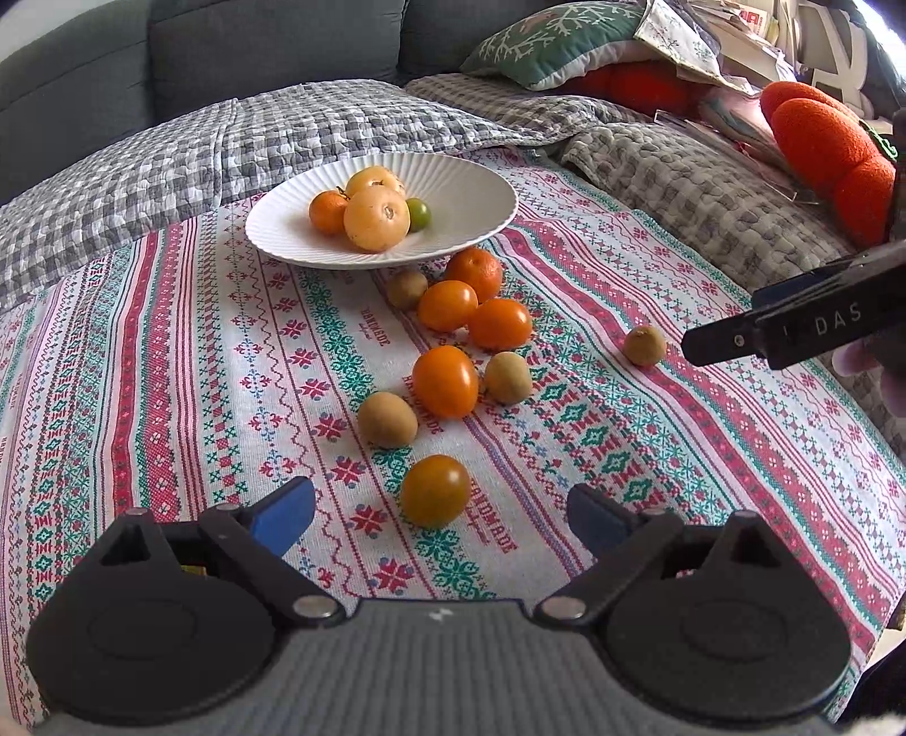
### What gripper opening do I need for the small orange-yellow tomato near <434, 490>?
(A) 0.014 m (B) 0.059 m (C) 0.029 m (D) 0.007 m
C

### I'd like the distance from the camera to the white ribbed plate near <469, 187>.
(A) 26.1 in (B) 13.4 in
B

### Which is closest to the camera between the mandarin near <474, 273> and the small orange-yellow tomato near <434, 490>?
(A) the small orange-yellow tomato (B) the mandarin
A

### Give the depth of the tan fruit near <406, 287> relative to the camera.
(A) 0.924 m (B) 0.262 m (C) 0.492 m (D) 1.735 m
B

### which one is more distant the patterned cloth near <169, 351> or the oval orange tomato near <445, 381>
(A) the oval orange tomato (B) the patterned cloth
B

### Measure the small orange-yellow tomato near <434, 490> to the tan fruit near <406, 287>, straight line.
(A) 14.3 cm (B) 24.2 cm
A

